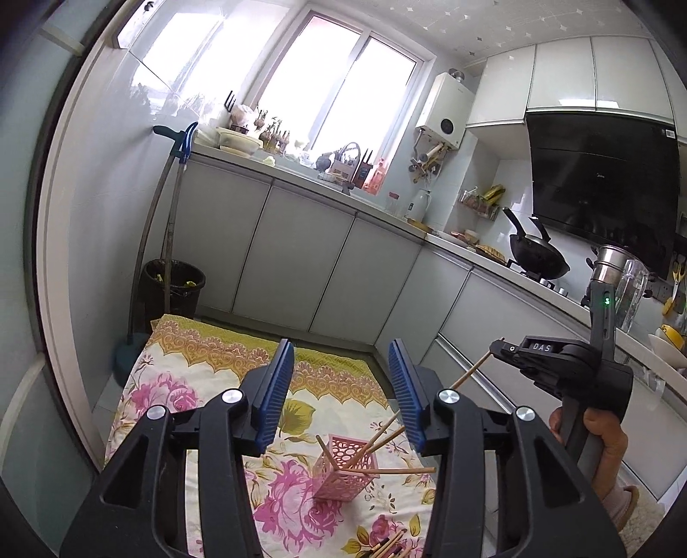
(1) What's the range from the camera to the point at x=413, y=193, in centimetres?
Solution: Estimated at 178 centimetres.
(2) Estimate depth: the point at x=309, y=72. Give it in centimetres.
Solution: Roughly 143 centimetres from the viewpoint.
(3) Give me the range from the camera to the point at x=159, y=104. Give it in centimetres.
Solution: Close to 45 centimetres.
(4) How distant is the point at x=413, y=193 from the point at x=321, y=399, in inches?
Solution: 63 inches or so.
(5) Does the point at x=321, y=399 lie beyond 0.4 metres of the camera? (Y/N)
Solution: Y
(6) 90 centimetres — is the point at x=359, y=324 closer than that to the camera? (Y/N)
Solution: N
